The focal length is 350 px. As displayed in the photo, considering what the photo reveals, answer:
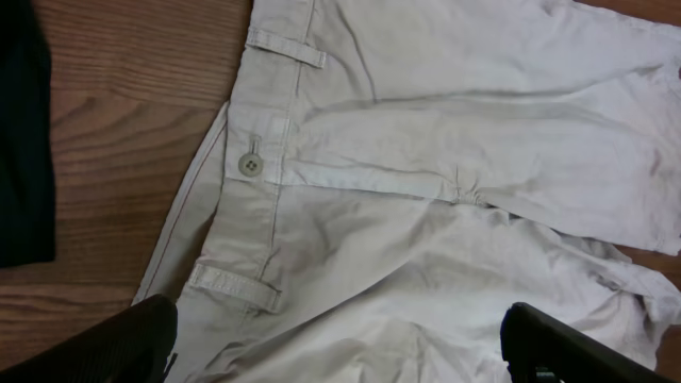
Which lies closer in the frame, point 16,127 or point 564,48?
point 16,127

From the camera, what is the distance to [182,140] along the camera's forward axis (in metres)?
0.243

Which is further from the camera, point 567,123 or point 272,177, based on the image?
point 567,123

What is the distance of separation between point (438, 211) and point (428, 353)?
0.120m

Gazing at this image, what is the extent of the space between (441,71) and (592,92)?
0.195 m

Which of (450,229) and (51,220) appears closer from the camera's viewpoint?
(51,220)

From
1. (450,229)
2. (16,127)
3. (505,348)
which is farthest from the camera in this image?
(450,229)

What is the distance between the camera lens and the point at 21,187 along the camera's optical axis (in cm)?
20.1

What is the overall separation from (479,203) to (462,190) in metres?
0.021

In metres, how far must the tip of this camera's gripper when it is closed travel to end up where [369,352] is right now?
0.200

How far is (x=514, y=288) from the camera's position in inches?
12.69

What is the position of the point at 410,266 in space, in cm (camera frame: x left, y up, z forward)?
(-5.6, -6.1, 28.8)

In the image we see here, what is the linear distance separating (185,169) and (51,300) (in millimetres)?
115

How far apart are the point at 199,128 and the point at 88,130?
0.223 ft

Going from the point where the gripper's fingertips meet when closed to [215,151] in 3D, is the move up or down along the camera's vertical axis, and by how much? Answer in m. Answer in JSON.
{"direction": "up", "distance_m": 0.064}

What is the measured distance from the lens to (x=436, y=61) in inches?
12.31

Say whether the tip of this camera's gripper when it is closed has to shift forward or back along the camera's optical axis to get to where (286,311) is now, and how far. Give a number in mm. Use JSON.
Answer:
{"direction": "forward", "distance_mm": 154}

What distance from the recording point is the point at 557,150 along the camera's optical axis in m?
0.351

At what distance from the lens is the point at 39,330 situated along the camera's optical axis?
21.4 centimetres

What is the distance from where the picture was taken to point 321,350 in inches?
10.10

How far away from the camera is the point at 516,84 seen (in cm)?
34.2

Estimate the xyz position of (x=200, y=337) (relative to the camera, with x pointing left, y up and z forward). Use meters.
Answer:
(0.098, -0.100, 0.236)

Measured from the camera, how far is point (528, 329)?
0.273ft

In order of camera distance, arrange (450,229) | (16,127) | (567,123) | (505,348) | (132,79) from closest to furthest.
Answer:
(505,348) < (16,127) < (132,79) < (450,229) < (567,123)

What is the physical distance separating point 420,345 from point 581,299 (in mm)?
193

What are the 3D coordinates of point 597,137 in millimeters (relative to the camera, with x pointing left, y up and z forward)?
(-280, 60, 376)

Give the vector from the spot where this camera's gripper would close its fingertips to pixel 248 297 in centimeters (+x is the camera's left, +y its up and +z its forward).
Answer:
(6.5, -4.0, 14.7)
